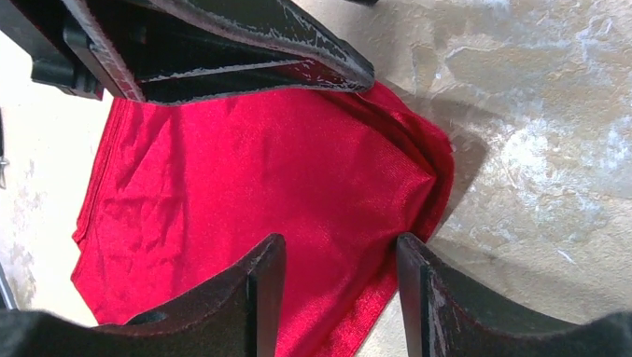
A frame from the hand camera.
Q1. Which of the spot at (193,308) and the spot at (596,163) is at the greater distance from the camera? Answer in JSON.
A1. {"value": "spot at (596,163)"}

Q2. Which is farther from the spot the photo was taken from, the spot at (481,300) or the spot at (99,111)? Answer in JSON.
A2. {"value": "spot at (99,111)"}

Q3. How far back from the lens is the spot at (178,164) in cm? Answer in JSON.
A3. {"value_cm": 24.6}

Q4. need distance the spot at (170,203) to the spot at (193,308)
Report lengths in cm. Answer in JSON.
A4. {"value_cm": 18.4}

Q5. What's the z-distance of the spot at (240,24) from the camera in cm? Answer in JSON.
A5. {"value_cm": 9.4}

